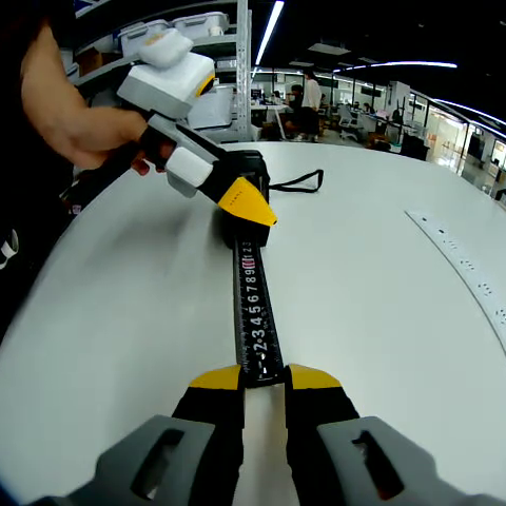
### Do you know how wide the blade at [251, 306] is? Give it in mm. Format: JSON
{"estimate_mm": 25}

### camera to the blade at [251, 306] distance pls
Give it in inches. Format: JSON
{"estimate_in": 5.9}

